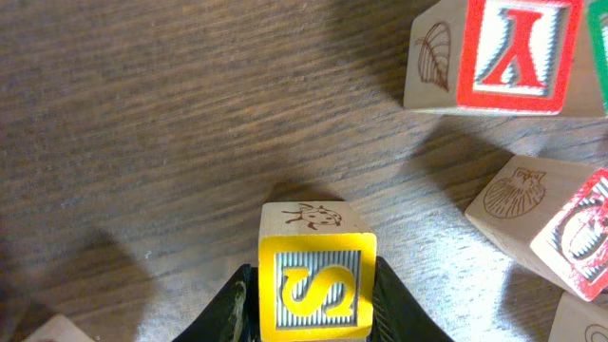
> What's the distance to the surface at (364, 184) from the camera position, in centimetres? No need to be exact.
11
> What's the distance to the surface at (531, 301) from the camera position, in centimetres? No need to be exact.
13
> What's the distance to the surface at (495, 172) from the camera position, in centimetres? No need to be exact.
12
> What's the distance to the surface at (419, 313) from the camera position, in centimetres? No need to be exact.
6
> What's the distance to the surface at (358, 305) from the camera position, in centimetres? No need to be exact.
7
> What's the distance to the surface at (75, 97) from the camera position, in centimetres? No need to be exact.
10
